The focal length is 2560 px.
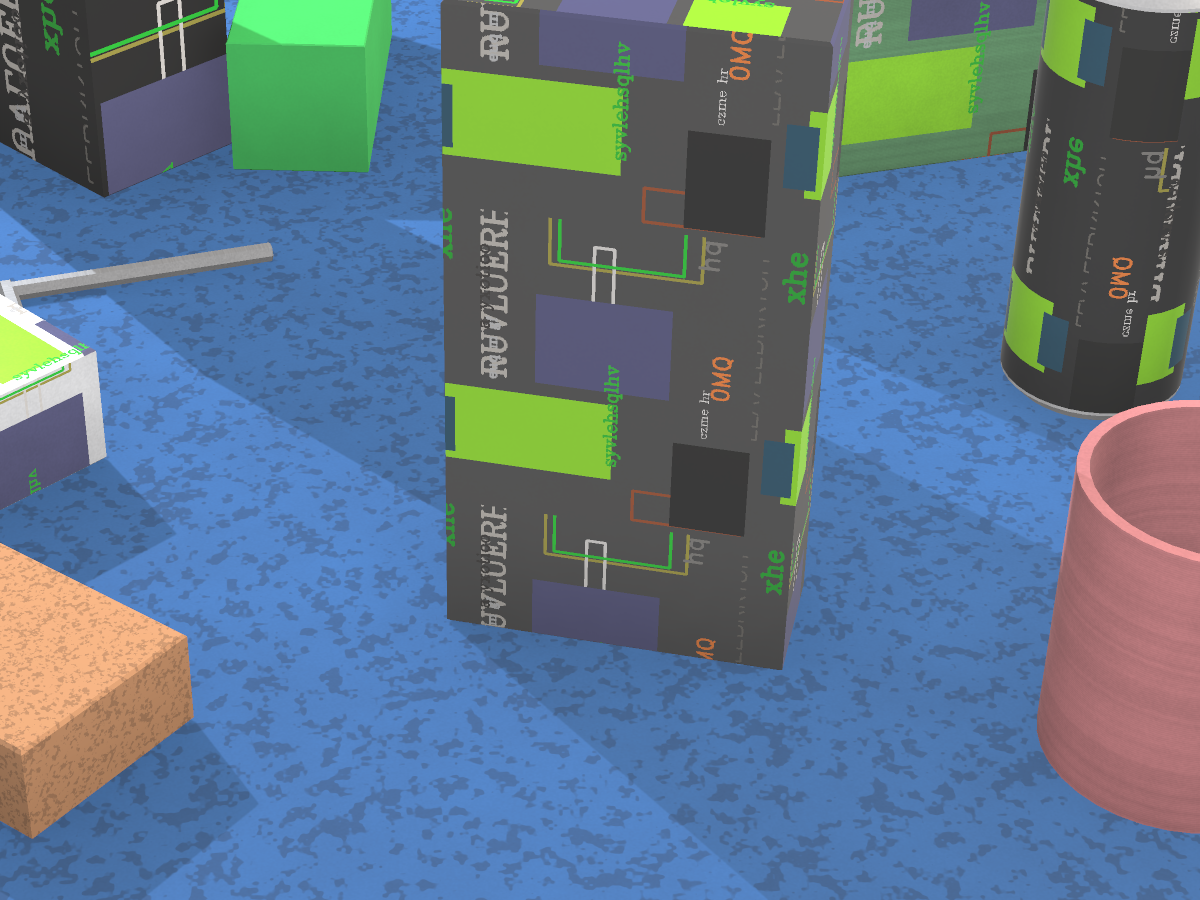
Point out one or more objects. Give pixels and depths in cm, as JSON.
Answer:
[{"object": "hex key", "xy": [135, 272], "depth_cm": 79.0}, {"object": "block", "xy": [306, 83], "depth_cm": 83.8}]

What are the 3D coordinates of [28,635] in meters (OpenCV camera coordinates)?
(-0.135, 0.044, 0.603)

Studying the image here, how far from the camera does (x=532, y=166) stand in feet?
1.894

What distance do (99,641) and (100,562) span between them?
7.3 centimetres

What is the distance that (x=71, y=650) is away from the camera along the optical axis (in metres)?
0.599

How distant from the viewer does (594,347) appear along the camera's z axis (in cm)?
60.0

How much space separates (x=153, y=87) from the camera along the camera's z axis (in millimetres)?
833

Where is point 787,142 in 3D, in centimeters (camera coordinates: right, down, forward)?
(4.1, -6.7, 56.0)

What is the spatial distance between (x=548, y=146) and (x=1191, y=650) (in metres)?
0.181

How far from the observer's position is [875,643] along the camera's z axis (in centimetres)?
65.2

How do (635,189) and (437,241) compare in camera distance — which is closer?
(635,189)

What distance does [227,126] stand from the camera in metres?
0.865

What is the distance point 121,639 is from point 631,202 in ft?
0.519

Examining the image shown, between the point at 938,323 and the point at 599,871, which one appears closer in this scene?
the point at 599,871

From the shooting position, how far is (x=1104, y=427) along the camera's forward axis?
598 mm

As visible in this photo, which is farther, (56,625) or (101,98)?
(101,98)

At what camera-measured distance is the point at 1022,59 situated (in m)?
0.859

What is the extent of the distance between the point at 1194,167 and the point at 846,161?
0.182m
